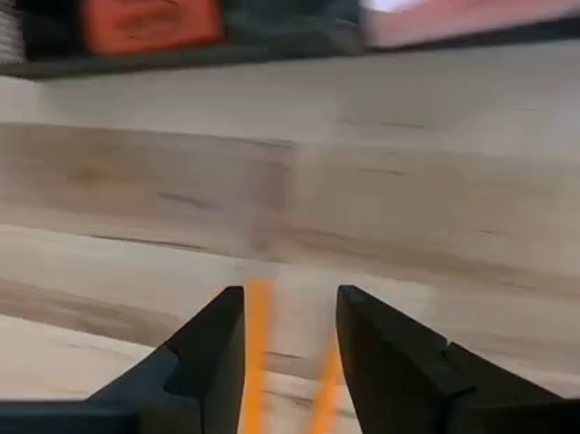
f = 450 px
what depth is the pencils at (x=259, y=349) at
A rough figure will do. I'd say 17 cm.
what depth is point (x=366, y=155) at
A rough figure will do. I'd say 15 cm.
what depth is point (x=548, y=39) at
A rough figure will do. I'd say 13 cm.
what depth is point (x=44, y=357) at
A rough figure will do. I'd say 20 cm.
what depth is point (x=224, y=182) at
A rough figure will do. I'd say 16 cm.
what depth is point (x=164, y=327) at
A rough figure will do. I'd say 18 cm.
